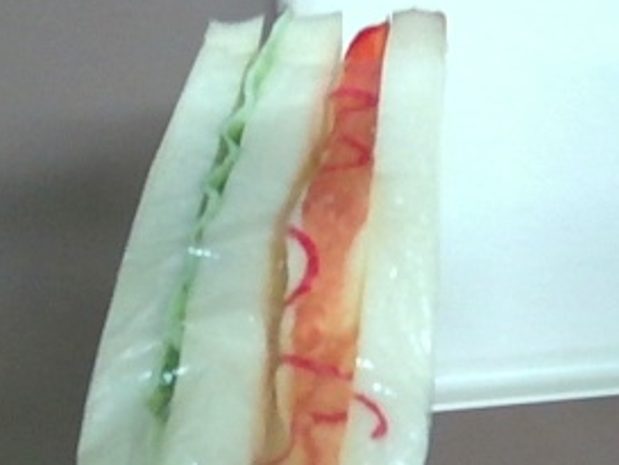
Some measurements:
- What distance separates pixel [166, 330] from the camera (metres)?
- 0.121 metres.
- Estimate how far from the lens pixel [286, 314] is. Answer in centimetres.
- 11.9 centimetres.
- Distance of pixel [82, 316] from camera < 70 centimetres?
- Yes.
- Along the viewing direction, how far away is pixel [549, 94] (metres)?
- 0.357 metres.
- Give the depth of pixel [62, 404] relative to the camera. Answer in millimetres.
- 387 millimetres.
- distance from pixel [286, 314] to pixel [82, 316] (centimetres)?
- 27.6 centimetres.
